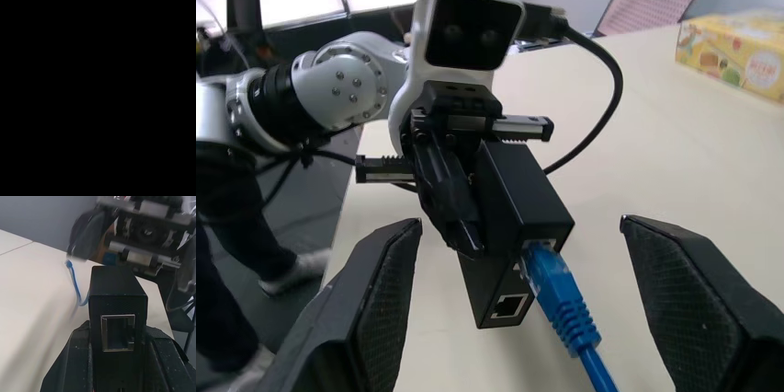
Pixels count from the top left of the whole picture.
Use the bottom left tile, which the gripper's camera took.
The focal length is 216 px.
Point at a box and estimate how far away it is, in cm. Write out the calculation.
Location: (118, 316)
Opposite edges: (91, 344), (143, 344)
Span in the image = 143 - 91 = 52 px
Actual span ≈ 1.8 cm
Depth = focal length · actual span / span in the image = 216 · 1.8 / 52 = 7.5 cm
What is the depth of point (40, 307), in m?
0.337
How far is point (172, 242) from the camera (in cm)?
15.4
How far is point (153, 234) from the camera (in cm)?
15.4
